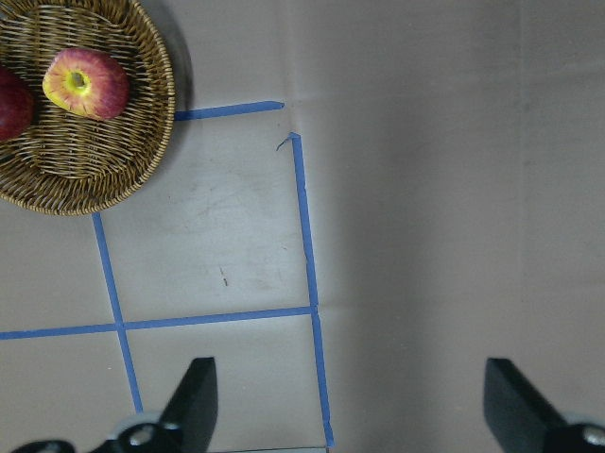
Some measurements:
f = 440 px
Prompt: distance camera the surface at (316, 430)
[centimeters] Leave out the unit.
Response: 55.1

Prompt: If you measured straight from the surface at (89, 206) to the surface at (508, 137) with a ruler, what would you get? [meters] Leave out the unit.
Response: 0.448

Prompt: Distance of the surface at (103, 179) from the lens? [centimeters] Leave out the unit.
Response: 47.8

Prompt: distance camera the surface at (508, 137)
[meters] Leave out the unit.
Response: 0.463

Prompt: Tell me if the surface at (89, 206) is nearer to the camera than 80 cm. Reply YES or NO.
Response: YES

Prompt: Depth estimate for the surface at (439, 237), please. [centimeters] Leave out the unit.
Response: 48.9

